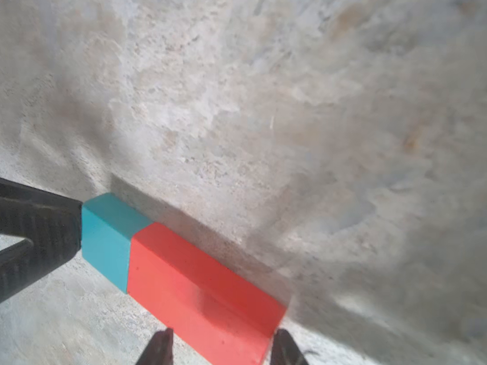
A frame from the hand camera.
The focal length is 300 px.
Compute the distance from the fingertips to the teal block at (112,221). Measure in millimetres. 62
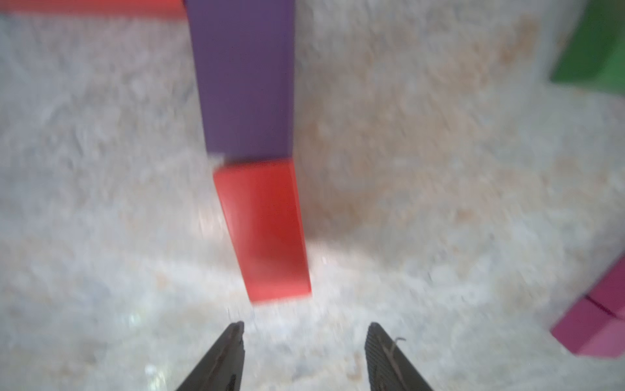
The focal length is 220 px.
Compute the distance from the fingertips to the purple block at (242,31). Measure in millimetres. 104
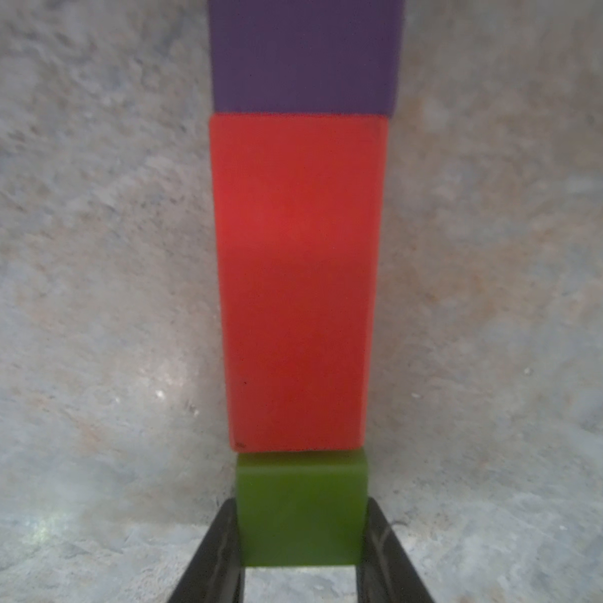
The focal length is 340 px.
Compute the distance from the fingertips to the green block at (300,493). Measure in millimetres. 23
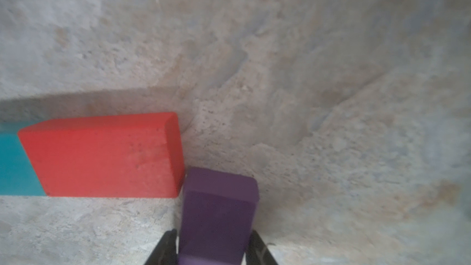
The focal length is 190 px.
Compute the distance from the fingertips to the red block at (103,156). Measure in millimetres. 64
